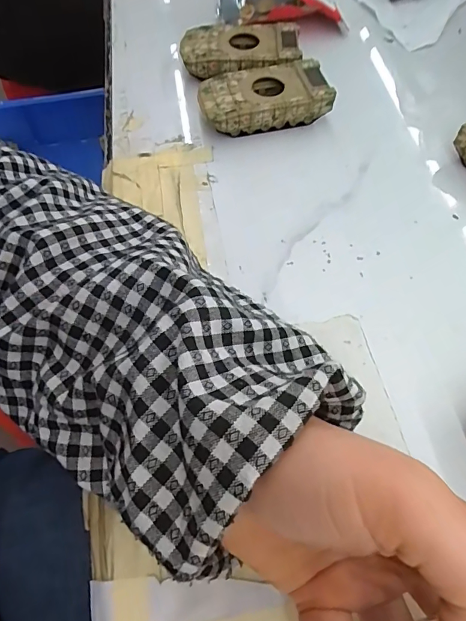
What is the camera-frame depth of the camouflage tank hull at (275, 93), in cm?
32.0
